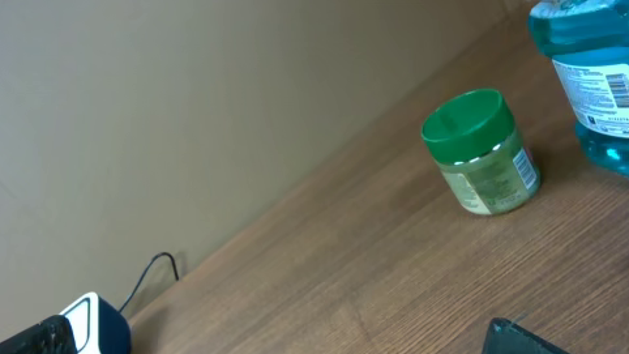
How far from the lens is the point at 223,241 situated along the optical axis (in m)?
0.65

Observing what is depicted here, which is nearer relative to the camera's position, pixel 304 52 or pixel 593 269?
pixel 593 269

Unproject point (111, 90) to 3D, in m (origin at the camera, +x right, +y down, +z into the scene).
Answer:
(-0.272, -0.116, 0.546)

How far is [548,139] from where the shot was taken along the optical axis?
394mm

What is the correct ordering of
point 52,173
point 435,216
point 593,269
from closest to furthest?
1. point 593,269
2. point 435,216
3. point 52,173

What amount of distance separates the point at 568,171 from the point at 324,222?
25.5 centimetres

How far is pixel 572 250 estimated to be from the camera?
0.29 m

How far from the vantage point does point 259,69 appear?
0.59 m

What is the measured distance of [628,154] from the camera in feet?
0.99

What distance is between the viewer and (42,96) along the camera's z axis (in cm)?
52.3

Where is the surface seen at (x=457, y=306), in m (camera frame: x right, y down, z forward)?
(0.101, 0.093, 0.310)

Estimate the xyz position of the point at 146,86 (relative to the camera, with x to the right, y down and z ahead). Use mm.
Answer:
(-228, -122, 557)

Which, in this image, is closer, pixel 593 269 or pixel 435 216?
pixel 593 269

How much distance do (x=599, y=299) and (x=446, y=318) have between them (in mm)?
92

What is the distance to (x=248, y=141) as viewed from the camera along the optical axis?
0.62 metres

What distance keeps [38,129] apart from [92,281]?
23.3 centimetres

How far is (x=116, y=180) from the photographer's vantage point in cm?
57.7

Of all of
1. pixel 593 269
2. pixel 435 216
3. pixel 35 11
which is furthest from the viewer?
pixel 35 11

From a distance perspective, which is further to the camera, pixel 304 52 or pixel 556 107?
pixel 304 52

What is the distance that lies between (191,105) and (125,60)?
0.10 metres

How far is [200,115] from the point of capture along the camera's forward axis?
23.12 inches

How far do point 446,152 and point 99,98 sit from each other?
449mm

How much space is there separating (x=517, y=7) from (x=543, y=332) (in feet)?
1.87
